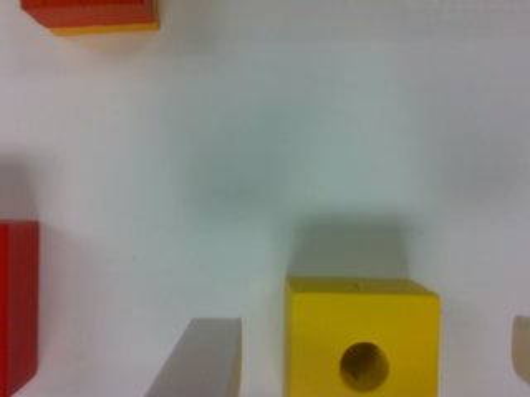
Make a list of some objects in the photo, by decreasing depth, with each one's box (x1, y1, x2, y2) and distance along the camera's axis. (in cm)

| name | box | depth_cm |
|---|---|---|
| red block | [0, 222, 38, 397] | 17.0 |
| yellow block with hole | [283, 278, 441, 397] | 15.6 |

